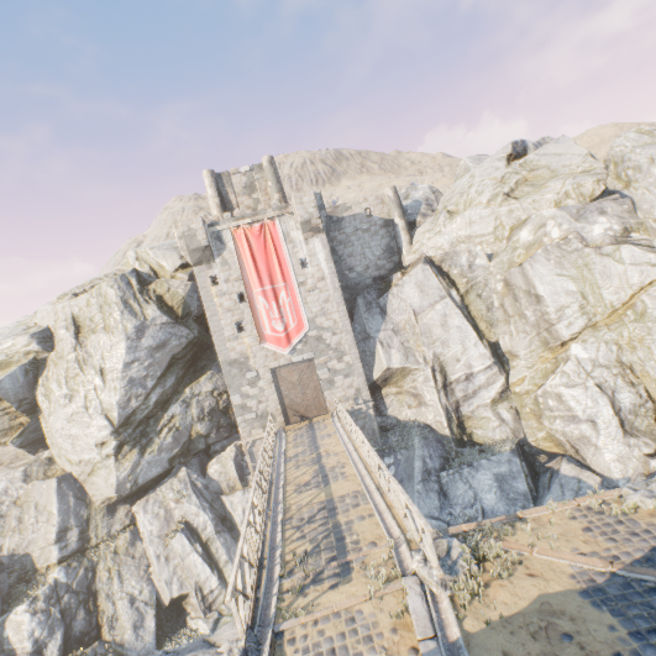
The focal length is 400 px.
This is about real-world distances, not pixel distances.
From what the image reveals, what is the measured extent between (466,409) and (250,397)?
1385cm

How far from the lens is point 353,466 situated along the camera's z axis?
15.9 metres

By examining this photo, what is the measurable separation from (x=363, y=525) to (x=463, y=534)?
9.78 feet

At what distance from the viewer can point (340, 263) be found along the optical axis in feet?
98.1

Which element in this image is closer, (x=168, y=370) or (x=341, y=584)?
(x=341, y=584)

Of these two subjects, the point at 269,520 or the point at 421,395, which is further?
the point at 421,395

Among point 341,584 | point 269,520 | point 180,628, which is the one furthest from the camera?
point 180,628

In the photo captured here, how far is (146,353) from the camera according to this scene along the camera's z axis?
84.6 feet

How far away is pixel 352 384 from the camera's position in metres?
26.8

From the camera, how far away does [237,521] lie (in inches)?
961

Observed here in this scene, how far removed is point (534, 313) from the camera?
891 inches

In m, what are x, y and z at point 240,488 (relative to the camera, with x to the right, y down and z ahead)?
(-5.77, 10.54, 25.89)

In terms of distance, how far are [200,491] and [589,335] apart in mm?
24228

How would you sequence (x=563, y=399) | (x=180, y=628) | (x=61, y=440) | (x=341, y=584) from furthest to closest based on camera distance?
(x=61, y=440)
(x=180, y=628)
(x=563, y=399)
(x=341, y=584)

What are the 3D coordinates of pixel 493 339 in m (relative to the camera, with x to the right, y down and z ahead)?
(10.50, 0.71, 25.09)

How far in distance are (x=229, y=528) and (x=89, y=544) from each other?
8.33 metres

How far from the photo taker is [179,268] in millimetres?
29237

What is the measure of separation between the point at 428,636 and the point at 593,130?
282ft

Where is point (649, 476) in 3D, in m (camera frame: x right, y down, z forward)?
(13.01, 6.01, 15.97)

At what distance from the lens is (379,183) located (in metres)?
74.7

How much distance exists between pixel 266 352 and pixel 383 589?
18917 mm

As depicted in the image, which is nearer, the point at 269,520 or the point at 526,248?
the point at 269,520

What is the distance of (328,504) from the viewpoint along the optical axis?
13.4 m
